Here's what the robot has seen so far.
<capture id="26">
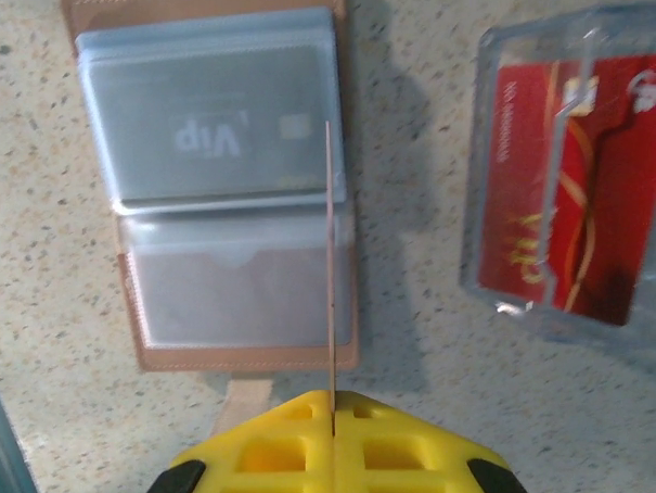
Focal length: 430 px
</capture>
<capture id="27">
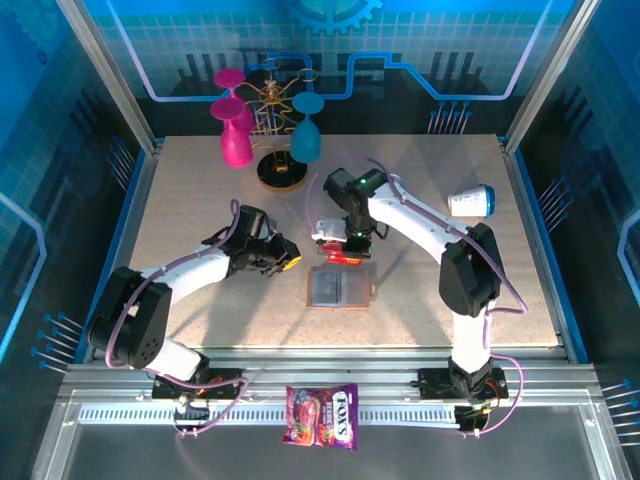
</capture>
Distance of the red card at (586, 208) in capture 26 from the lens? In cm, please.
14.1
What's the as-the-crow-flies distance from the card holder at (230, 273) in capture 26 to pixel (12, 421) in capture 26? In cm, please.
16.4
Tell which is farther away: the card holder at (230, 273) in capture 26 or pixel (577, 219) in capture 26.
card holder at (230, 273) in capture 26
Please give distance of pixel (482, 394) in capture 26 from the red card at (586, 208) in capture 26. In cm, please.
11.0
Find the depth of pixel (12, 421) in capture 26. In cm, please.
23.0
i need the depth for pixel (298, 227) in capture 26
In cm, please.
17.4
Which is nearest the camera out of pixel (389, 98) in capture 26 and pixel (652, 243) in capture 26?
pixel (652, 243) in capture 26
